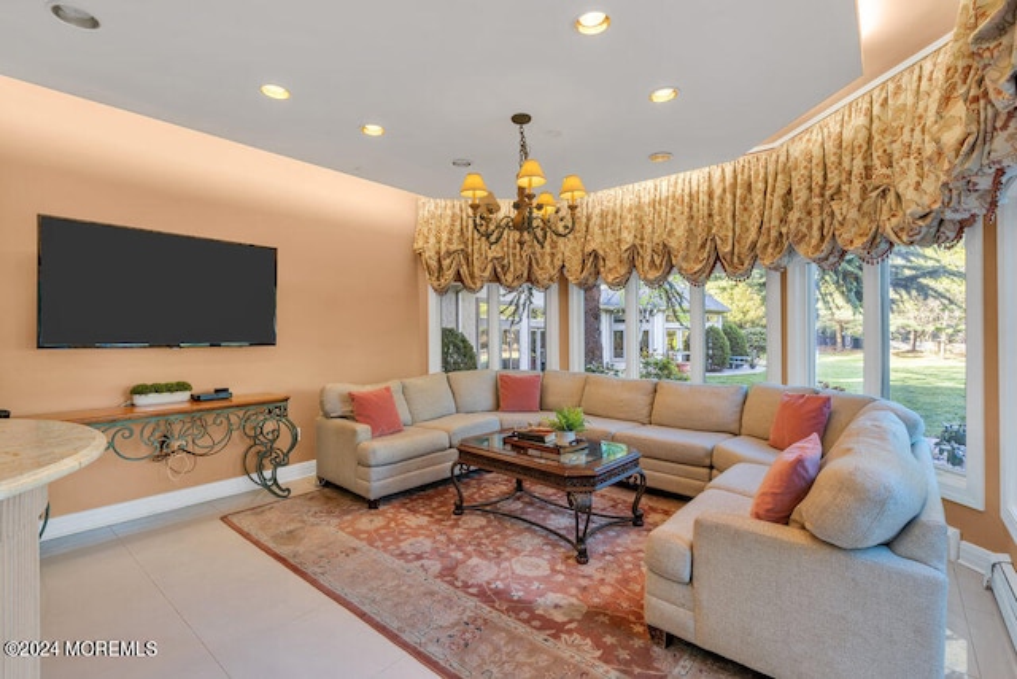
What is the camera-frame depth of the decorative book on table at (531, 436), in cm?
344.2
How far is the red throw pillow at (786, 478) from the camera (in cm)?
195.4
